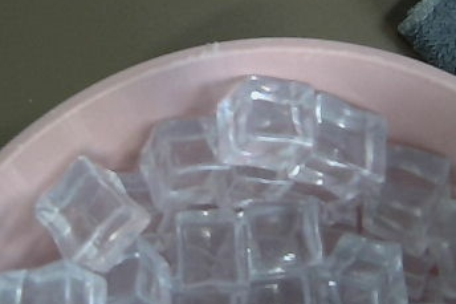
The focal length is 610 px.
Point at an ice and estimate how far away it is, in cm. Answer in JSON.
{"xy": [89, 214], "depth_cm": 17.4}
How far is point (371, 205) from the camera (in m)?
0.188
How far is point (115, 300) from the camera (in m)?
0.177
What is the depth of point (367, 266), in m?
0.186
